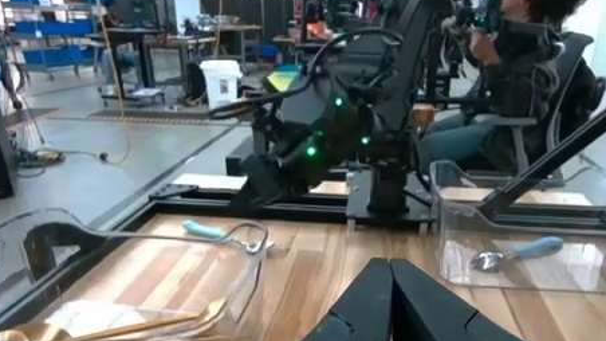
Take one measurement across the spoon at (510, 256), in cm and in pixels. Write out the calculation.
Real size ≈ 10.7 cm
Endpoints: (471, 266), (562, 244)
Size in pixels = √((562 − 471)² + (266 − 244)²) = 94 px
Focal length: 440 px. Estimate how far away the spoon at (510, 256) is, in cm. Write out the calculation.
Distance = focal length × real size / size in pixels = 440 × 10.7 / 94 = 50.1 cm
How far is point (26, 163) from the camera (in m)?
3.403
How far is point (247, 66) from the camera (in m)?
4.876
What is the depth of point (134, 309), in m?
0.456
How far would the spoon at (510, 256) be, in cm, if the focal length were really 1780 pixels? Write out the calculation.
Distance = focal length × real size / size in pixels = 1780 × 10.7 / 94 = 202.6 cm
